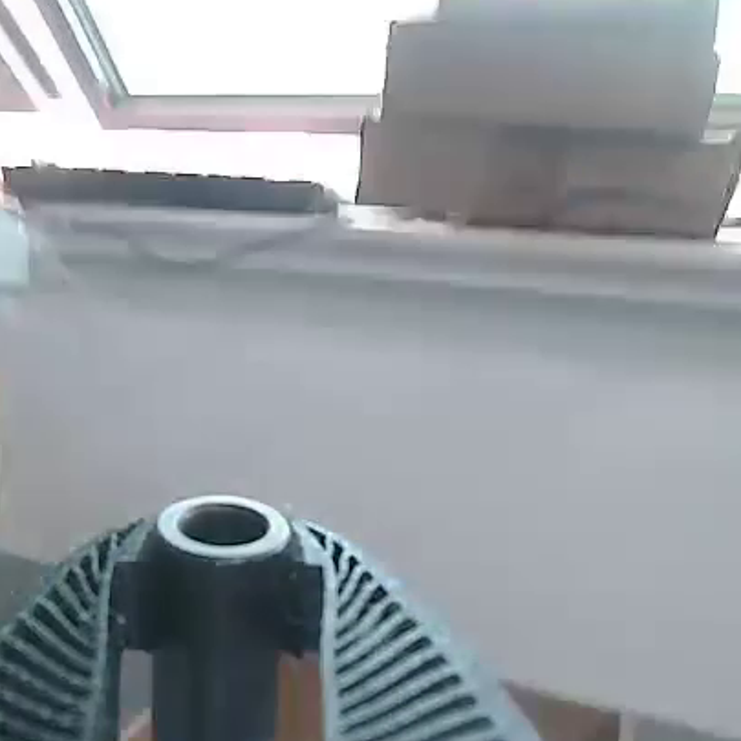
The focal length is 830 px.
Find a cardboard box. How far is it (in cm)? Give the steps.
Location: (436, 167)
Edge pixels: (361, 165), (733, 187)
Span in pixels = √((733 − 361)² + (187 − 165)²) = 373 px
Physical span ≈ 14.9 cm
Distance from the camera = focal length × physical span / span in pixels = 830 × 14.9 / 373 = 33.2 cm
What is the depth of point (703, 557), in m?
0.419
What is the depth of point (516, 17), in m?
0.329
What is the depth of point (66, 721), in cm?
8.5
